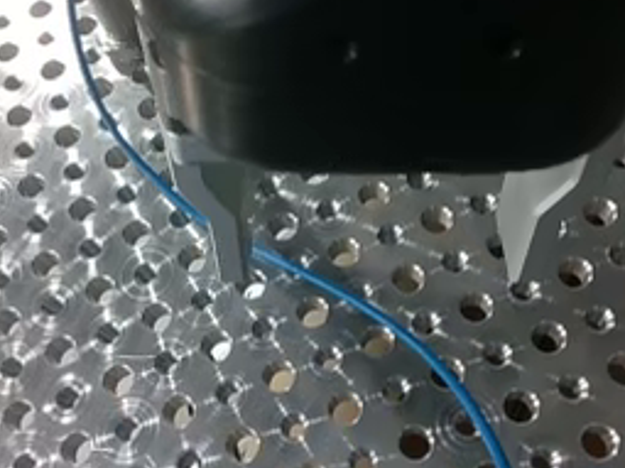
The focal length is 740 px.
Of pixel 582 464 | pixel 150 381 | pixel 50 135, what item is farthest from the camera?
pixel 50 135

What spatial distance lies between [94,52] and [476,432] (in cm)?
17.3

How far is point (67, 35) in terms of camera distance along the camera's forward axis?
25.9cm

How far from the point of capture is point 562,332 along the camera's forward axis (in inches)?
7.58

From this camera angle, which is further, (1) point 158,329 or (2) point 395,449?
(1) point 158,329

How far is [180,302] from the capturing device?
0.21 m

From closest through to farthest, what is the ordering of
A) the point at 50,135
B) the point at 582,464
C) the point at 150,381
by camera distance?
the point at 582,464, the point at 150,381, the point at 50,135

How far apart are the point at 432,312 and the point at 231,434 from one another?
0.203ft

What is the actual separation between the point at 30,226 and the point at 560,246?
0.15m

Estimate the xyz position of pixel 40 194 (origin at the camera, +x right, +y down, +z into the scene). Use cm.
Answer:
(-8.4, -1.2, 23.2)

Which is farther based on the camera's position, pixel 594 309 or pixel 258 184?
pixel 258 184

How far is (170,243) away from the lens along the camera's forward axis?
21.9 centimetres

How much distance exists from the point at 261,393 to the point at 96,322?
0.05m

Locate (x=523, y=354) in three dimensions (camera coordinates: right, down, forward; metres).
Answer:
(0.054, 0.031, 0.191)

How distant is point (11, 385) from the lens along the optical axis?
0.676 ft

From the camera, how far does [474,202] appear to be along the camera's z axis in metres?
0.21

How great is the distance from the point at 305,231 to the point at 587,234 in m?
0.08

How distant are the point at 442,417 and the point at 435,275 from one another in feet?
0.13

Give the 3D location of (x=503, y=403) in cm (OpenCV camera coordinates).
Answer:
(4.8, 4.3, 18.8)

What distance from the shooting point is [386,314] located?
0.653ft

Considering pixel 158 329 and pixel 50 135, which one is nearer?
pixel 158 329

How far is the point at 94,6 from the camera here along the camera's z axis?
0.23 m

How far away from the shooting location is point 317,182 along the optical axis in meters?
0.22
